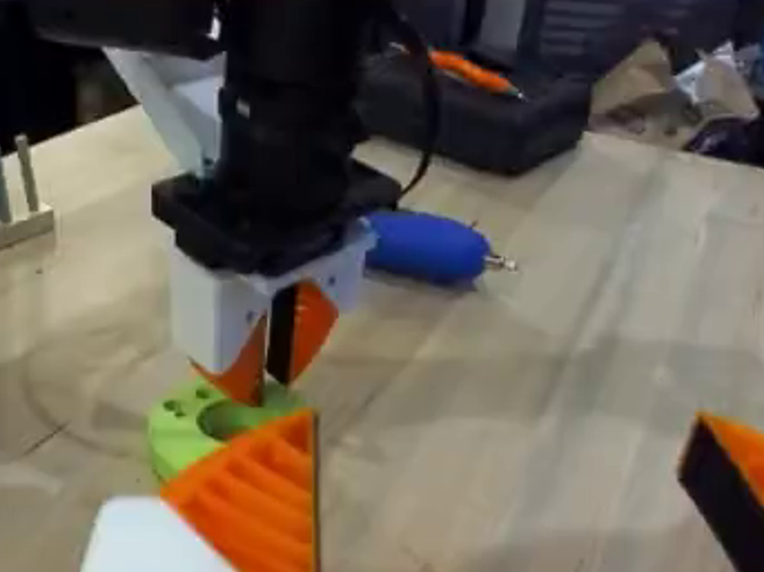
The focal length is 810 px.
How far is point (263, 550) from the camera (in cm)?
14.9
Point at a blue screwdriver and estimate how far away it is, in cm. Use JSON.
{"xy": [433, 252], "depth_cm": 57.6}
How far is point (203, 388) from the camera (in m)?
0.446
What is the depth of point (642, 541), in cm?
39.8
